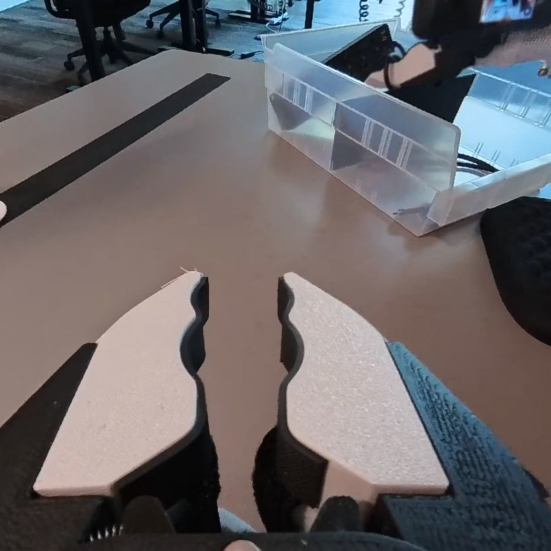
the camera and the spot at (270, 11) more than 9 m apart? Nope.
